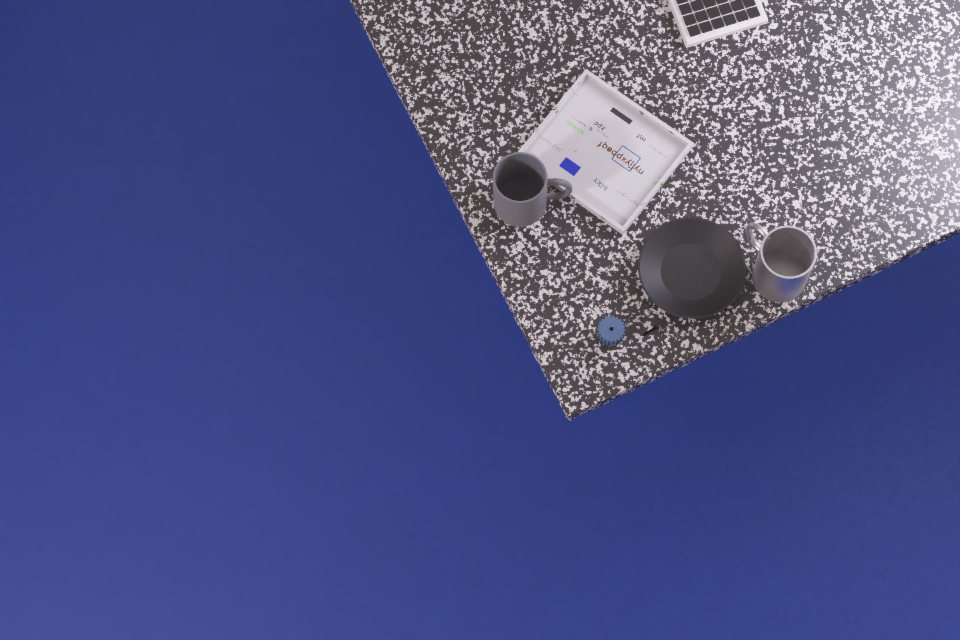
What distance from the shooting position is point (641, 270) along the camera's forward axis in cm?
277.6

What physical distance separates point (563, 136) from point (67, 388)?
1308mm

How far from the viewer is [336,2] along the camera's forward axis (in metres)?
3.95

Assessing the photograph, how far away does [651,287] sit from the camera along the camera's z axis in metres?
2.77

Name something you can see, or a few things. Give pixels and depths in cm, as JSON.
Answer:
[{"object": "gear", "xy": [611, 331], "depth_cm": 275.0}]

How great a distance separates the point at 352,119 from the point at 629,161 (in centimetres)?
113.6

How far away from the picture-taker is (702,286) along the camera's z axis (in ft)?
9.14

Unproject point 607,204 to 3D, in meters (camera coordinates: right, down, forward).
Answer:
(0.186, -0.169, 2.828)

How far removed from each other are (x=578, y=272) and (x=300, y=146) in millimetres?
1196

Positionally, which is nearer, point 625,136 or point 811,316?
point 625,136

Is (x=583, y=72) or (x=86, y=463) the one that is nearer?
(x=583, y=72)

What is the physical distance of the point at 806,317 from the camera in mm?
3719

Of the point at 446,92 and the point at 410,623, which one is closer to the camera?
the point at 446,92

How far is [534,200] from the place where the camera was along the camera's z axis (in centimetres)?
273.8

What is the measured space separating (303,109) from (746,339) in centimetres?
99.3

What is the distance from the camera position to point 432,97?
2.89 m

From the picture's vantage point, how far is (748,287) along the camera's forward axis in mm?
2787

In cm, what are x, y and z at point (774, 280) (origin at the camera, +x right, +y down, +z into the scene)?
(41.1, -5.5, 270.1)
